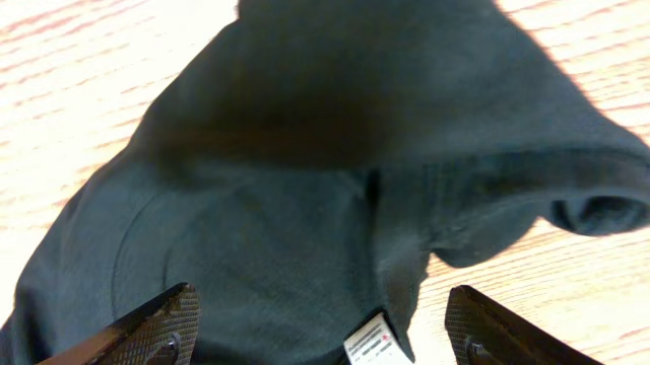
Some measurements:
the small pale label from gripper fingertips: 13.0 centimeters.
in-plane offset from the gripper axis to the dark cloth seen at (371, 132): Right: 2.4 centimeters / up: 2.5 centimeters.
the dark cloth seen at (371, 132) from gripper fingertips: 9.3 centimeters.
